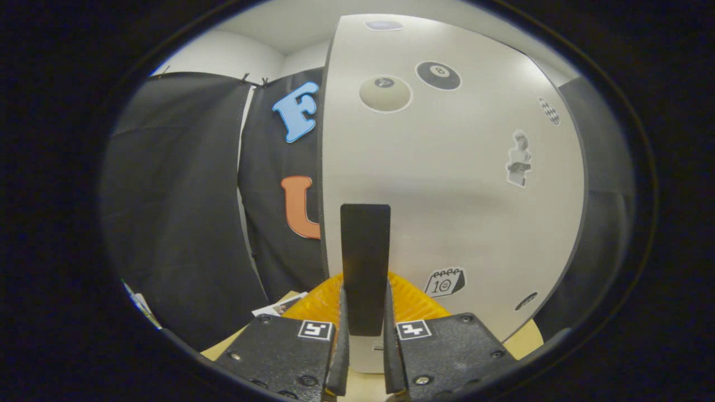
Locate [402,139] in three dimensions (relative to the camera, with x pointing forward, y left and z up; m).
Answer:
(0.143, -0.034, 0.062)

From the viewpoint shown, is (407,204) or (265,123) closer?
(407,204)

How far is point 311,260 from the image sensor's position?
2.744 feet

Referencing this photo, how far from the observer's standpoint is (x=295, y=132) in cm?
81.0

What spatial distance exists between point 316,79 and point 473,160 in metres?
1.073

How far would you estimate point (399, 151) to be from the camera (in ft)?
0.472

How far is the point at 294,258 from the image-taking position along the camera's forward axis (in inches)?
33.51

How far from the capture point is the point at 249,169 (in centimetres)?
84.9

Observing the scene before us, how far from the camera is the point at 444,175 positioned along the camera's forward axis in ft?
0.459

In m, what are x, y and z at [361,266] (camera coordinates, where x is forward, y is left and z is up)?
(0.120, 0.001, -0.051)

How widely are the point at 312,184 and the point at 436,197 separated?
0.751 m

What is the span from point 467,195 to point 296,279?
0.979 m

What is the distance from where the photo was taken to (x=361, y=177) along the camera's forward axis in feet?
0.492

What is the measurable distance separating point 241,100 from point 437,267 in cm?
123.3

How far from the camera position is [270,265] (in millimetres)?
880

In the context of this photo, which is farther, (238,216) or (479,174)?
(238,216)

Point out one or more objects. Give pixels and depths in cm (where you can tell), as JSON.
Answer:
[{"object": "small printed card", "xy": [279, 306]}, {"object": "white shoe cabinet door", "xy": [447, 184], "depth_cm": 14.0}]
